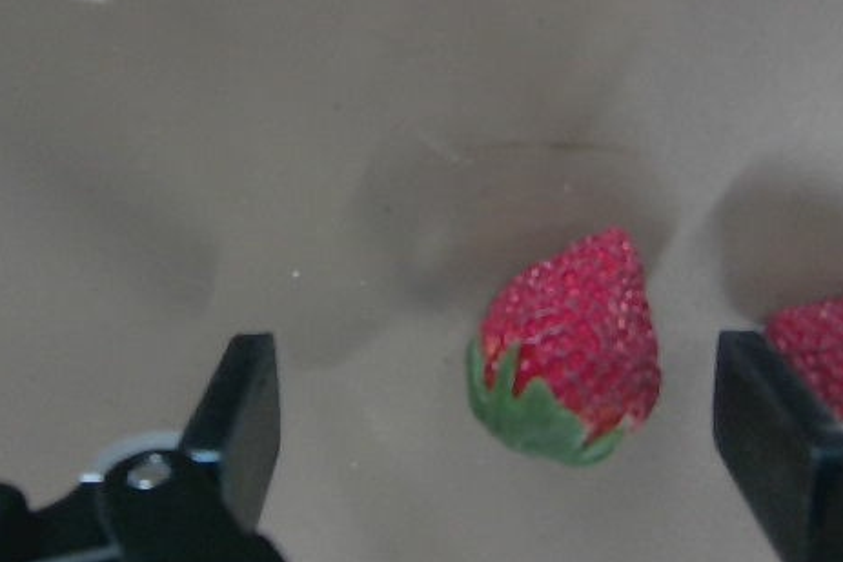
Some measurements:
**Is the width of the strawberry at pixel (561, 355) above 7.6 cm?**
no

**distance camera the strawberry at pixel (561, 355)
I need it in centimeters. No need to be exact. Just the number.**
13

